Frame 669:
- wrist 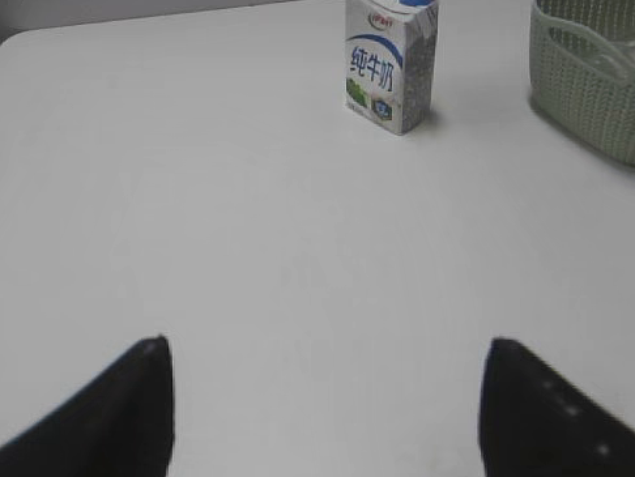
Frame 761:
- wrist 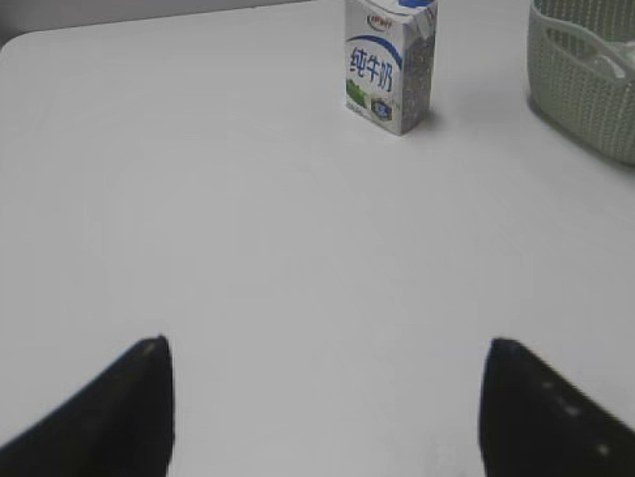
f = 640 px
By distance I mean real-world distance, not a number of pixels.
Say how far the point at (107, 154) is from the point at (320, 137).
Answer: The Euclidean distance from the point at (107, 154) to the point at (320, 137) measures 174 millimetres.
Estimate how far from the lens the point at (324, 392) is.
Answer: Judging by eye, the point at (324, 392) is 367 millimetres from the camera.
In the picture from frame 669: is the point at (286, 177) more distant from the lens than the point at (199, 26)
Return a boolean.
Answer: False
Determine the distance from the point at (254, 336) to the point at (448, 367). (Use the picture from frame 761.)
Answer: The point at (254, 336) and the point at (448, 367) are 117 millimetres apart.
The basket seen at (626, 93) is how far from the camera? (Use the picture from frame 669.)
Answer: The distance between the lens and the basket seen at (626, 93) is 419 millimetres.
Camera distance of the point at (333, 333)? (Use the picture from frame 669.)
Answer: The point at (333, 333) sits 390 millimetres from the camera.
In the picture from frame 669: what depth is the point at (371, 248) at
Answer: The distance from the camera to the point at (371, 248) is 433 millimetres.
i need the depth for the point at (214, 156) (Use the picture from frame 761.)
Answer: In camera coordinates, the point at (214, 156) has a depth of 513 millimetres.
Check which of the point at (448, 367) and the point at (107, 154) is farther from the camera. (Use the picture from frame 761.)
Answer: When the point at (448, 367) and the point at (107, 154) are compared by camera distance, the farther is the point at (107, 154).
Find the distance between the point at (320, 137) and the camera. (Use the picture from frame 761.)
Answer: The distance between the lens and the point at (320, 137) is 519 millimetres.
